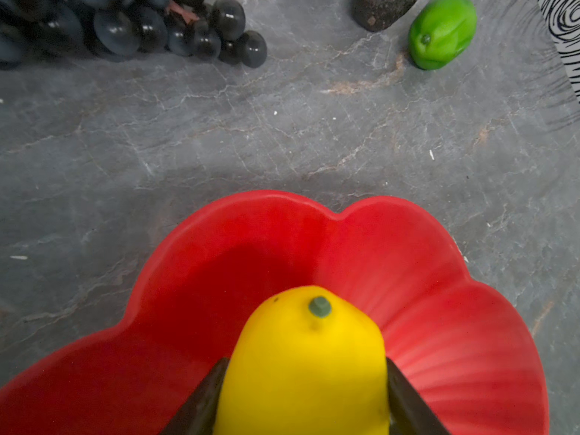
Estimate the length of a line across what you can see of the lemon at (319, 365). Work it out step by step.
Physical size ≈ 4.8 cm
Endpoints: (228, 365), (386, 365)
Size in pixels = 386 - 228 = 158 px
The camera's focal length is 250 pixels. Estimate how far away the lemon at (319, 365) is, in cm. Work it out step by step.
Depth = focal length × physical size / size in pixels = 250 × 4.8 / 158 = 7.6 cm
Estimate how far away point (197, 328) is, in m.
0.11
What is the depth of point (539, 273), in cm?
24.7
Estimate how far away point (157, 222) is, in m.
0.13
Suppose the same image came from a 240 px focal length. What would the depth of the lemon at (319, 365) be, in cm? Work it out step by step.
Depth = focal length × physical size / size in pixels = 240 × 4.8 / 158 = 7.3 cm
